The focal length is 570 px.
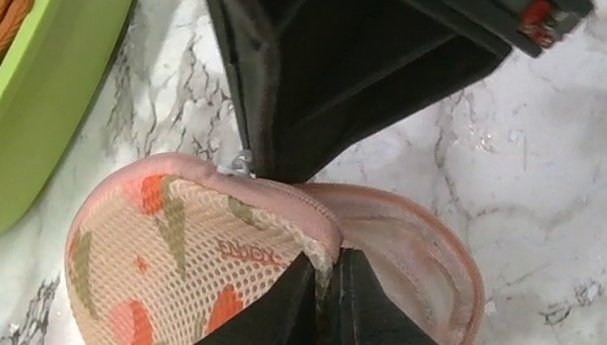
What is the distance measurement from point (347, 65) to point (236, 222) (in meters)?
0.054

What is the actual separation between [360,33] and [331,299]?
5.9cm

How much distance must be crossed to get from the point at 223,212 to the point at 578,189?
0.176 metres

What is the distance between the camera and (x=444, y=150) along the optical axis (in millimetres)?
278

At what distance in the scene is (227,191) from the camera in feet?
0.514

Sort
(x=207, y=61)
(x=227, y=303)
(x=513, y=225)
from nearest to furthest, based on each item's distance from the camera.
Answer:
(x=227, y=303) → (x=513, y=225) → (x=207, y=61)

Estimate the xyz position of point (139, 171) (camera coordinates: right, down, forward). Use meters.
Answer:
(-0.050, 0.000, 0.182)

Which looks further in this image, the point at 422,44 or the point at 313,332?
the point at 422,44

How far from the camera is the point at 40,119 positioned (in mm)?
304

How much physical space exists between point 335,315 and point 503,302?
0.594 ft

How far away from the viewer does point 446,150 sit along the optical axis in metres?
0.278

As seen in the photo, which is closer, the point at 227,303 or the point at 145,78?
the point at 227,303

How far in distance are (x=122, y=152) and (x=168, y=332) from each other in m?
0.176

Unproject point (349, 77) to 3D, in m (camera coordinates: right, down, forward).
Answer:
(0.011, -0.022, 0.133)

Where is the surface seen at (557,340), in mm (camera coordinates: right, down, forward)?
(112, 74, 241)

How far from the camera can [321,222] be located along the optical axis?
13.9 cm

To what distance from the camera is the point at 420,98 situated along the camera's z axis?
0.145 m

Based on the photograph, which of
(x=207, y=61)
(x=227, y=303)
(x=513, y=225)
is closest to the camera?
(x=227, y=303)

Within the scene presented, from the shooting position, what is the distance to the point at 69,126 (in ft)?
1.088

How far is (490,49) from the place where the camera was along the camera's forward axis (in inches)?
5.03

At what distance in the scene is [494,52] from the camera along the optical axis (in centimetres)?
12.9

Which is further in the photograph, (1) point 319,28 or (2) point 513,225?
(2) point 513,225
